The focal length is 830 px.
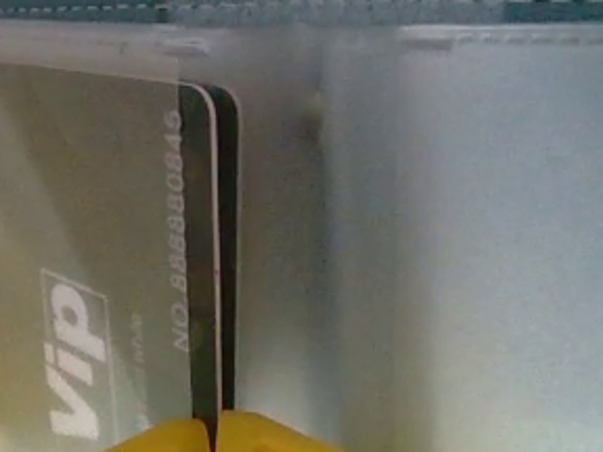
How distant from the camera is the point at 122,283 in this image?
10.1cm

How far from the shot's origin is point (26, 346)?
0.118m

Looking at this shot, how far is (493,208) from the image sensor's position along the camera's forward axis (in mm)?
82

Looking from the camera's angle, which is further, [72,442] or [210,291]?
[72,442]

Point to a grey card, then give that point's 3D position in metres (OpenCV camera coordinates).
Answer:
(72, 245), at (-0.030, 0.003, 0.106)

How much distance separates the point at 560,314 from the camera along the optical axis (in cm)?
8.1

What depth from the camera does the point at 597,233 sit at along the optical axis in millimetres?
77

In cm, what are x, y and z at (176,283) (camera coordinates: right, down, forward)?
(-1.4, 0.7, 9.5)

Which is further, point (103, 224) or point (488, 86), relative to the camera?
point (103, 224)

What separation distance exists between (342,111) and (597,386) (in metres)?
0.035

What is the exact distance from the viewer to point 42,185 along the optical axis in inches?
4.24

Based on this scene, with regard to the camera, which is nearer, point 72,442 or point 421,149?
point 421,149

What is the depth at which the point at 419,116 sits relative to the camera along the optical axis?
0.085 m

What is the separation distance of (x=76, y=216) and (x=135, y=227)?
11mm

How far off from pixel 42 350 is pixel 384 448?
50mm

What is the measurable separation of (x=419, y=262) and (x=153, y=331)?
0.033 m

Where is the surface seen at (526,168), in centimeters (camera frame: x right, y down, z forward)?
(2.1, -0.5, 8.0)

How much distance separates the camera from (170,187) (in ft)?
0.304
